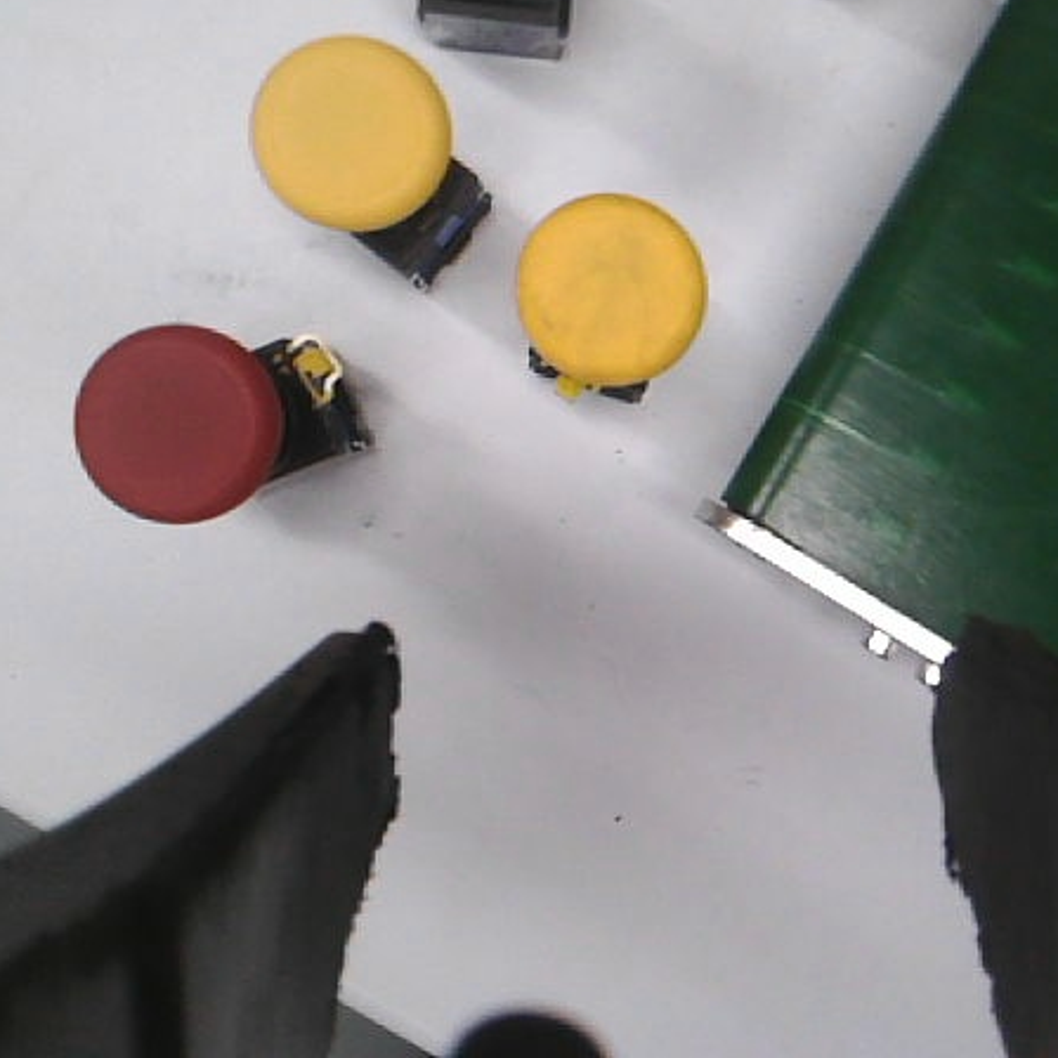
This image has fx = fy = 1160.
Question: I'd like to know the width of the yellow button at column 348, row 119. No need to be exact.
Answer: 4 cm

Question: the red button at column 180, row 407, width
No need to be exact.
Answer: 4 cm

